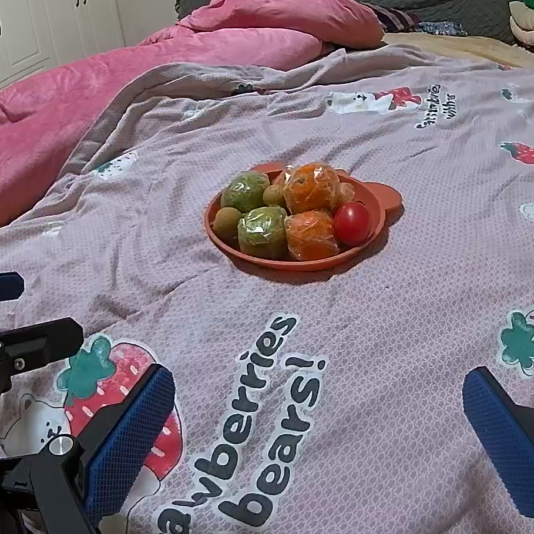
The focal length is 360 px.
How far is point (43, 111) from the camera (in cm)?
40.0
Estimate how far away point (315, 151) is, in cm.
38.3
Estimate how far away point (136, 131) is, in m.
0.457
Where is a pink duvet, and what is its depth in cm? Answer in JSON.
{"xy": [53, 123], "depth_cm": 39.7}
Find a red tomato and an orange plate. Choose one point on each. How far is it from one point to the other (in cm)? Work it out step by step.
Red tomato: at (352, 222), depth ≈ 25.6 cm
Orange plate: at (304, 263), depth ≈ 25.0 cm
Offset across the image ≈ 4.5 cm
Depth offset = 25.6 - 25.0 = 0.6 cm
Distance = sqrt(offset across the image^2 + depth offset^2) = sqrt(4.5^2 + 0.6^2) = 4.5 cm
